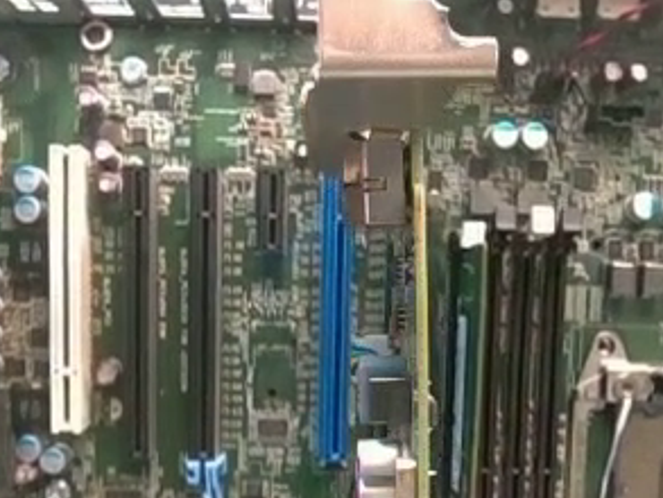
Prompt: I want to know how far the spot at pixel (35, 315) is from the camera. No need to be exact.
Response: Approx. 11 in

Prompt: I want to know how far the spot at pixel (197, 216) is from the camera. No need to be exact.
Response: Approx. 11 in

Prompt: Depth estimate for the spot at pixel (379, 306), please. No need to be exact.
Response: Approx. 11 in

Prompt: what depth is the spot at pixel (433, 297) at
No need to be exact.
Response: Approx. 11 in

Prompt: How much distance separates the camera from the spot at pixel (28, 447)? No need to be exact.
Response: Approx. 11 in

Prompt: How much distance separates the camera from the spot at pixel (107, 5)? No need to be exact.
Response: Approx. 11 in

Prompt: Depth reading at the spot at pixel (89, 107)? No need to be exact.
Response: Approx. 11 in

